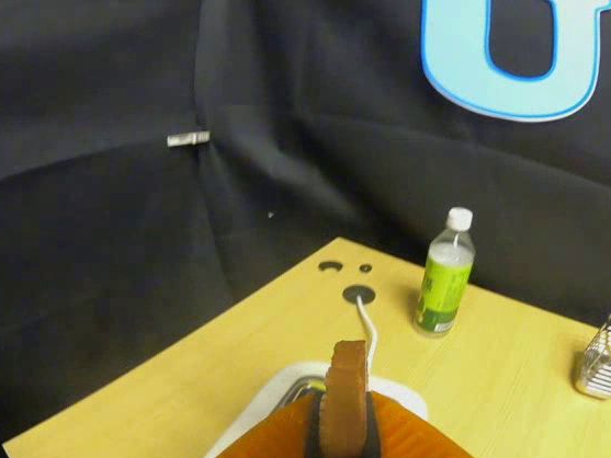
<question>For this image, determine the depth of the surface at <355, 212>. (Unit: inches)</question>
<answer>30.7 in</answer>
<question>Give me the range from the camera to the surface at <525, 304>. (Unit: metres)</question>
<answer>0.594 m</answer>
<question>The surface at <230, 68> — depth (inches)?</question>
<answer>29.5 in</answer>
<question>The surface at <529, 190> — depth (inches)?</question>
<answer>20.5 in</answer>
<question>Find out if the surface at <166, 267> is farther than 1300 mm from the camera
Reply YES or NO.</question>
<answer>NO</answer>
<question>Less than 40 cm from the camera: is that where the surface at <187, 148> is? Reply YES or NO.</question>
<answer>NO</answer>
